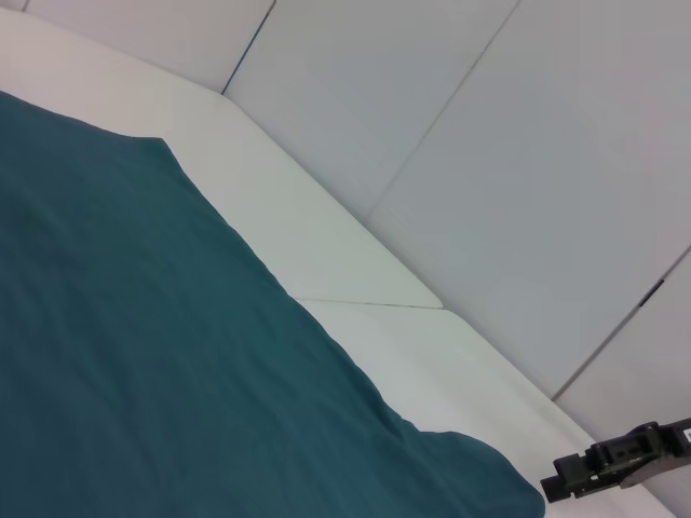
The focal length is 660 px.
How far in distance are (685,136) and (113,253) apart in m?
0.663

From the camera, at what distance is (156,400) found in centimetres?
37.7

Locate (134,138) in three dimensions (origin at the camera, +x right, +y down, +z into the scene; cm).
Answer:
(-21.3, -13.1, 69.1)

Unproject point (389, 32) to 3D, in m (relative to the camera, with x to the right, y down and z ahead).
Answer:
(0.078, -0.352, 1.006)

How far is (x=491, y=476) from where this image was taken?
1.733 feet

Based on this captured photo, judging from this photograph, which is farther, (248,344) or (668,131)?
(668,131)

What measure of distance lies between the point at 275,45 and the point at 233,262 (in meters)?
0.637

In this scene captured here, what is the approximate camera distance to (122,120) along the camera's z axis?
74.3 centimetres

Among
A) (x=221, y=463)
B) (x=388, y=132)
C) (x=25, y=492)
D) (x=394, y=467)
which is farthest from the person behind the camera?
(x=388, y=132)

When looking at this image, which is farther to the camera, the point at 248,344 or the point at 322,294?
the point at 322,294

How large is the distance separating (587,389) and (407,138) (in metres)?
0.430

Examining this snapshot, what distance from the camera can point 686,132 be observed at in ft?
2.573

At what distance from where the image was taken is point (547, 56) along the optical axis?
87.5cm

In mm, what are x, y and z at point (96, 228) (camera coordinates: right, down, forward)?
(-183, -27, 502)

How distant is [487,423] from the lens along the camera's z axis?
0.647 m

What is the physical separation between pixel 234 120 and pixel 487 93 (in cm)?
40.0

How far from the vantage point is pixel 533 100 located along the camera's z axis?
88.1 centimetres

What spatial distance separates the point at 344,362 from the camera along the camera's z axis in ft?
1.798

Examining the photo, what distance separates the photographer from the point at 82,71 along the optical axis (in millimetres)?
799

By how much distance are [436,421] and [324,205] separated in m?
0.452

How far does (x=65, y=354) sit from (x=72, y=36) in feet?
2.189

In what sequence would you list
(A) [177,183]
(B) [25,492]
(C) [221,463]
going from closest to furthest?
1. (B) [25,492]
2. (C) [221,463]
3. (A) [177,183]

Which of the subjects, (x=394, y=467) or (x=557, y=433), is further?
(x=557, y=433)
